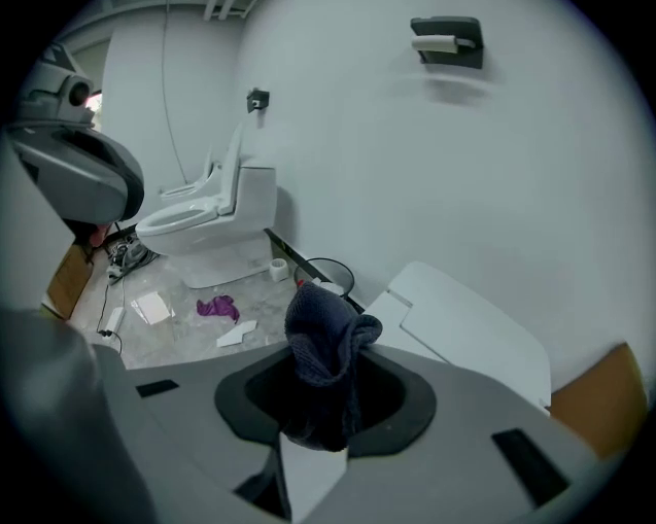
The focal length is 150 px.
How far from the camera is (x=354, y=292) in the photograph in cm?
71.7

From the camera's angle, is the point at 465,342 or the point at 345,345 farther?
the point at 465,342

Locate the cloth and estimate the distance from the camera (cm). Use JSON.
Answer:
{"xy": [323, 347], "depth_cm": 8.7}

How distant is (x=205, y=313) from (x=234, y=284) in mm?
236

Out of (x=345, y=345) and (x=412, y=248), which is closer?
(x=345, y=345)

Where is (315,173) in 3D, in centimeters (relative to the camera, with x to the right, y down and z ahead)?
(-5.6, -40.2, 65.1)

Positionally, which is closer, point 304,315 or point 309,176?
point 304,315

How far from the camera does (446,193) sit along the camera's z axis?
0.328 meters

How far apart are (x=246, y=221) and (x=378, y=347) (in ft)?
2.553

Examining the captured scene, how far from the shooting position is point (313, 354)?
0.081 metres

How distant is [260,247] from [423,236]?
82.9cm

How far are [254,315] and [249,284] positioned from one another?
0.723 feet

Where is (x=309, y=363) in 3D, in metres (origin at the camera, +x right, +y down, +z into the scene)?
(-0.010, 0.056, 0.076)

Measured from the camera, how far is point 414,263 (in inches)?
11.90

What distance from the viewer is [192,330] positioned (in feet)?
1.813

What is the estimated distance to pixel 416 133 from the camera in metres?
0.319

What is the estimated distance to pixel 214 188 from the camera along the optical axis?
101.5cm

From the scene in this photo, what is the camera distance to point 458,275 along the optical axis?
363 mm
